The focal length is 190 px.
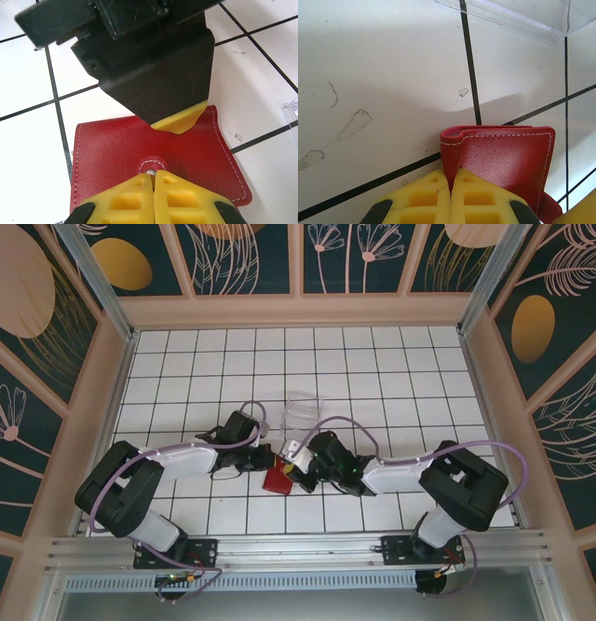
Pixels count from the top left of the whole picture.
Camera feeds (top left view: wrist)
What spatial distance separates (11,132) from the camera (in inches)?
6.19

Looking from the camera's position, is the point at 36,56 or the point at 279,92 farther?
the point at 36,56

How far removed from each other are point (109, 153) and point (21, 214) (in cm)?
7.5

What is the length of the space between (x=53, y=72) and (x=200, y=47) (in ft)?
0.510

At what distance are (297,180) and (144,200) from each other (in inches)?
4.94

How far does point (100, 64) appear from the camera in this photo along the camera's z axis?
8.5 centimetres

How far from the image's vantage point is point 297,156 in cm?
13.6

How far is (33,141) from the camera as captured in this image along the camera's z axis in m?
0.153

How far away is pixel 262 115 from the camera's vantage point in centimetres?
15.2

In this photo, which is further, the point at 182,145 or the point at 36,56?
the point at 36,56

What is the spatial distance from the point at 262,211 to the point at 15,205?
17.2cm

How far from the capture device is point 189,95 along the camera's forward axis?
0.318 feet

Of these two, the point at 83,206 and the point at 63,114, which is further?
the point at 63,114

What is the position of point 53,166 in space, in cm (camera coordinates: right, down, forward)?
(-7.3, 4.2, 14.3)

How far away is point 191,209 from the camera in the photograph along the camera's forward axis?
5.8 centimetres

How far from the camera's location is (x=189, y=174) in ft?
0.401

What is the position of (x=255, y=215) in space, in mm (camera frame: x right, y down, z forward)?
(70, 68, 121)
